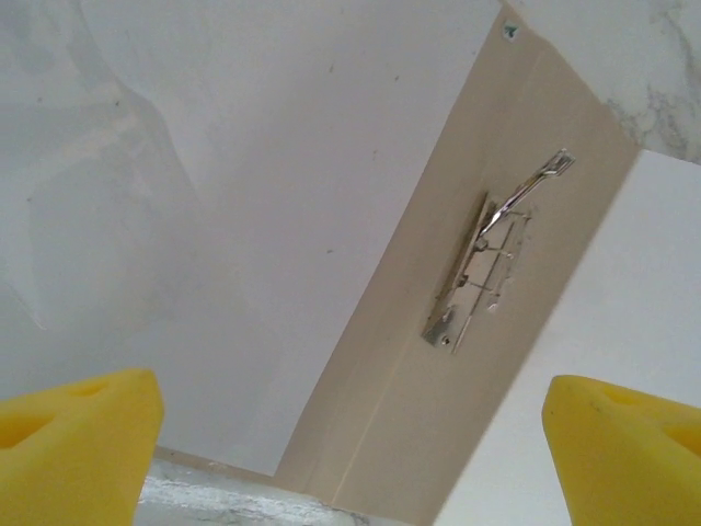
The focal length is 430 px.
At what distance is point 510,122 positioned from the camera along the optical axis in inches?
10.48

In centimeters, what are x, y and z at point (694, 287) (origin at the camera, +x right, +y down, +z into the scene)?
(30.5, 2.3, 37.4)

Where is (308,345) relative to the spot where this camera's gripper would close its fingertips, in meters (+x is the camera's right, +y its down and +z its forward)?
(-0.022, 0.014, 0.129)

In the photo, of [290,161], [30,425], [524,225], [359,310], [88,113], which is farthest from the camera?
[524,225]

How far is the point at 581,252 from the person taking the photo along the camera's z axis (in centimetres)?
30.5

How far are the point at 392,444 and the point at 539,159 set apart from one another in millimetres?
202

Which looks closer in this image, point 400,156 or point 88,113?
point 88,113

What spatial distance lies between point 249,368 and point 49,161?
0.407 ft

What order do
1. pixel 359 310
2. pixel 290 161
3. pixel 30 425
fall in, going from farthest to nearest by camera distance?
pixel 359 310 → pixel 290 161 → pixel 30 425

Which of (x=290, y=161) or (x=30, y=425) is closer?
(x=30, y=425)

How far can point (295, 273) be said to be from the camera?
0.217 m

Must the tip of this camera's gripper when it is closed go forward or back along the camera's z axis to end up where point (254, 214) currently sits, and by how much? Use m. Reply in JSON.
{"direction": "forward", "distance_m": 0.111}

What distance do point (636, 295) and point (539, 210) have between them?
13.2 centimetres

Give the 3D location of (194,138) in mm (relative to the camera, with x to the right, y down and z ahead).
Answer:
(-69, -55, 192)

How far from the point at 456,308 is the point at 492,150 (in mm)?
99

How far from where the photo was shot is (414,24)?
0.762 feet

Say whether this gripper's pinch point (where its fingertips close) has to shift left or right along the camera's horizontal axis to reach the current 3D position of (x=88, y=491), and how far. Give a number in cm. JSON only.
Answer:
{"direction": "left", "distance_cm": 4.5}

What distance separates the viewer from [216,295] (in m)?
0.202

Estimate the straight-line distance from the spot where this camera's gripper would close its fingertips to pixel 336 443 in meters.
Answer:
0.158

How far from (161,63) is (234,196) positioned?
64mm

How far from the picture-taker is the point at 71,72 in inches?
6.73

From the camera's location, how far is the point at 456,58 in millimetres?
245

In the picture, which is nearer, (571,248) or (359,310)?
(359,310)

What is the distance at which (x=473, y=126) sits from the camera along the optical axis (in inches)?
10.01

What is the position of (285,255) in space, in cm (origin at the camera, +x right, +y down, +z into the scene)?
(-3.2, -0.3, 21.4)

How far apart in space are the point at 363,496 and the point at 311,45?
24.7cm

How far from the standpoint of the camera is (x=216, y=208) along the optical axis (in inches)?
7.82
